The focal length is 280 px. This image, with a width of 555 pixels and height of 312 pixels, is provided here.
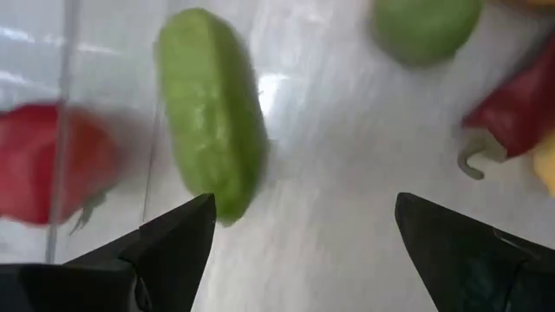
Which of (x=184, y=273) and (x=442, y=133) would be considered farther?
(x=442, y=133)

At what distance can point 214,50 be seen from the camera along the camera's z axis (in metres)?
0.146

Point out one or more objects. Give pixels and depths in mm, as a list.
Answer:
- red fruit [53, 165]: 149 mm
- cucumber [211, 113]: 148 mm

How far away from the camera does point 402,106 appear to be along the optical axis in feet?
0.597

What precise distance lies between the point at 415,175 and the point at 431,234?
0.111 metres

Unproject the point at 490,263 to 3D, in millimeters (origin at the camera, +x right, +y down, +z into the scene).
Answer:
(49, 24, 64)

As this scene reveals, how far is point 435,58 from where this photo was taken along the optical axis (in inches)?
5.81

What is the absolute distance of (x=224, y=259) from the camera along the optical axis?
20.8 centimetres

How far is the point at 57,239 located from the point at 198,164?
0.160 m

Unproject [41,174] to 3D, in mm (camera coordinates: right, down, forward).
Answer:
(-127, 8, 147)

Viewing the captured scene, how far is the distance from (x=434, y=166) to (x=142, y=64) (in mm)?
211

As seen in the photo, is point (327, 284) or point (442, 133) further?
point (327, 284)

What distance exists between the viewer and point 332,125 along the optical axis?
0.188m

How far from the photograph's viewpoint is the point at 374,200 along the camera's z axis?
0.627 feet

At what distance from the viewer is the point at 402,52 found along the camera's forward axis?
15.5cm

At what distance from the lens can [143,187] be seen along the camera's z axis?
0.680 ft

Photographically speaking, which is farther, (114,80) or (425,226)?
(114,80)

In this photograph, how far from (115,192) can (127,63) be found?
0.311ft
